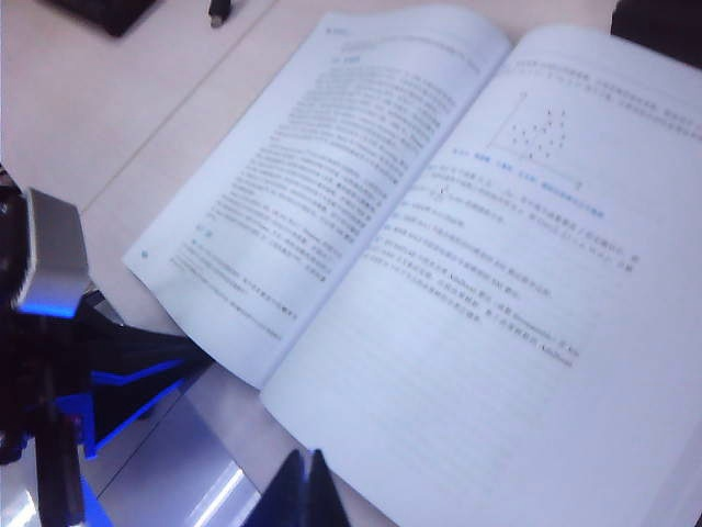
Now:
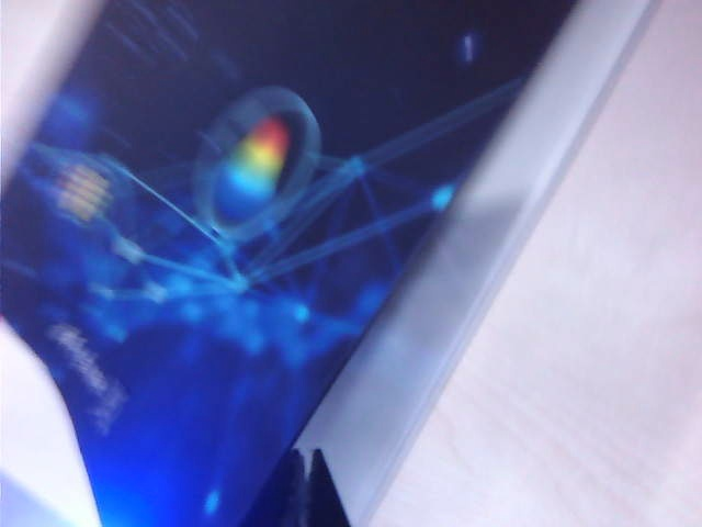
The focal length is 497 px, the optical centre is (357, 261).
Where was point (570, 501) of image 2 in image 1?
out of view
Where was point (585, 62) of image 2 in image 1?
out of view
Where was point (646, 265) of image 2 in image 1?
out of view
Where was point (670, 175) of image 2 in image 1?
out of view
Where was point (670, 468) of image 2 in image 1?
out of view
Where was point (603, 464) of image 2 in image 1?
out of view
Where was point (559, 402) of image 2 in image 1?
out of view
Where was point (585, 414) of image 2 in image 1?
out of view
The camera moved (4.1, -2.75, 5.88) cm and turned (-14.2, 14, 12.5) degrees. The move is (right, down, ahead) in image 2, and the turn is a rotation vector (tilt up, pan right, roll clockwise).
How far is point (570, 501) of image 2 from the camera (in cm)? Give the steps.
Match in image 1: out of view, so can't triangulate
Estimated depth ~ 16.1 cm
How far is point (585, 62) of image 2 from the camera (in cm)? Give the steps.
Match in image 1: out of view, so can't triangulate
Estimated depth ~ 17.0 cm
